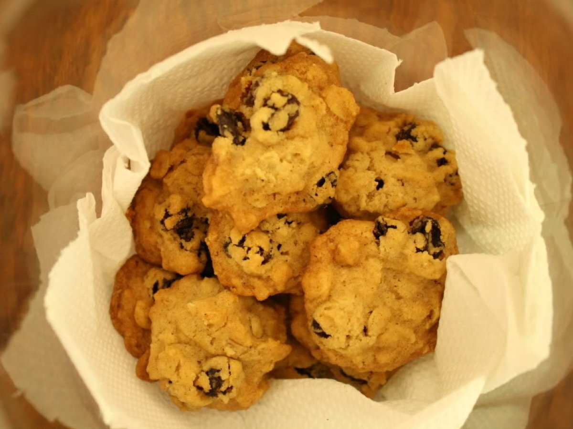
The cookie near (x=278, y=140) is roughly 1.8 inches across.
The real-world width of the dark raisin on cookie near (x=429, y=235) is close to 0.4 inches.
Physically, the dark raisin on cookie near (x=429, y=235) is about 0.6 inches in length.
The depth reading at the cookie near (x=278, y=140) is 11.3 inches.
